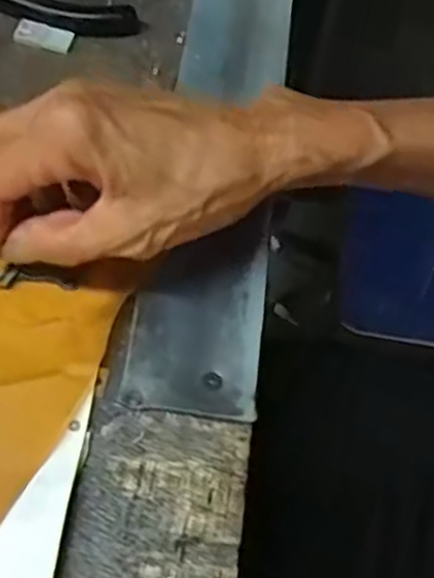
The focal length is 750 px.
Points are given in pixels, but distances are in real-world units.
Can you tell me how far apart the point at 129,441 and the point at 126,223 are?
0.265ft

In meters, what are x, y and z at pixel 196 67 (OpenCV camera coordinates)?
(-0.011, -0.111, 0.376)

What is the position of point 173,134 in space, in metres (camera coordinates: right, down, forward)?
(-0.015, -0.052, 0.251)

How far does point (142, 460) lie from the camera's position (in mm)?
271

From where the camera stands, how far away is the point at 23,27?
1.265 ft

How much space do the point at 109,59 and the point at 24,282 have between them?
0.14 metres

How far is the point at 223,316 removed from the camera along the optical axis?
297mm

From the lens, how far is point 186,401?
0.28 meters

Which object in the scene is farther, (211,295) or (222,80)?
(222,80)

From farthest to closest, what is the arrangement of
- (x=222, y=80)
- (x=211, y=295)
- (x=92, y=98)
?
(x=222, y=80), (x=211, y=295), (x=92, y=98)

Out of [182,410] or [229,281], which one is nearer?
[182,410]

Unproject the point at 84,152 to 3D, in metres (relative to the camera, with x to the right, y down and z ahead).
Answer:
(-0.043, -0.044, 0.243)

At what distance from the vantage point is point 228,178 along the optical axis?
0.823ft

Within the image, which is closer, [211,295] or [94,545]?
[94,545]

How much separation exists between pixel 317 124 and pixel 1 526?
17.7 cm

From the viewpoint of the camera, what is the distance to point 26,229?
273 mm

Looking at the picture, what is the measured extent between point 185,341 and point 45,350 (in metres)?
0.05

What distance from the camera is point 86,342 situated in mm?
287

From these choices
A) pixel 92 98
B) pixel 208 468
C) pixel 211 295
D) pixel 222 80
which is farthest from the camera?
pixel 222 80

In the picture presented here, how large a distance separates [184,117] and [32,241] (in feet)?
0.24

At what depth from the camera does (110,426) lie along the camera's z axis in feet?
0.91

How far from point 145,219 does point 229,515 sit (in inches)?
4.24

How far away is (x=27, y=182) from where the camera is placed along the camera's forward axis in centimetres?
25.7
